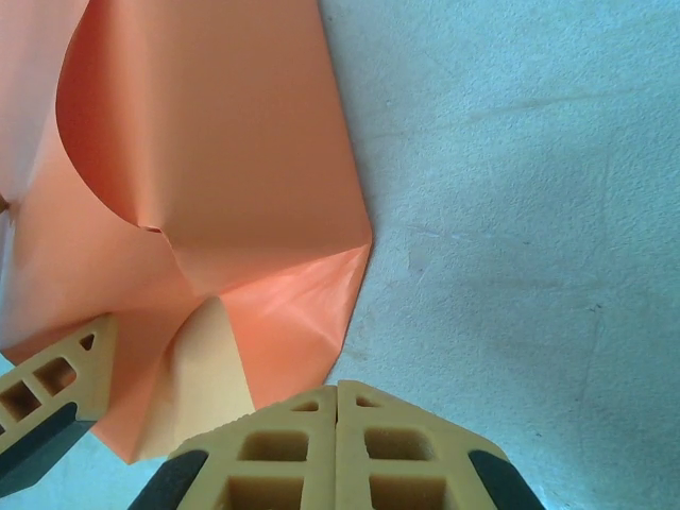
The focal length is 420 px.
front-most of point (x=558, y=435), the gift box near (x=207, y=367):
point (x=558, y=435)
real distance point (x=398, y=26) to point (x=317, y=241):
7.1cm
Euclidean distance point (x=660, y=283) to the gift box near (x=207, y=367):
17.3cm
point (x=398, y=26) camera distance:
12.9cm
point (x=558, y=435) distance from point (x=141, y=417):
18.5cm
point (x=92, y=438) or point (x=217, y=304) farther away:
point (x=92, y=438)
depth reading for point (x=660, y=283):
8.6cm
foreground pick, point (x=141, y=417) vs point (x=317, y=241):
point (x=317, y=241)
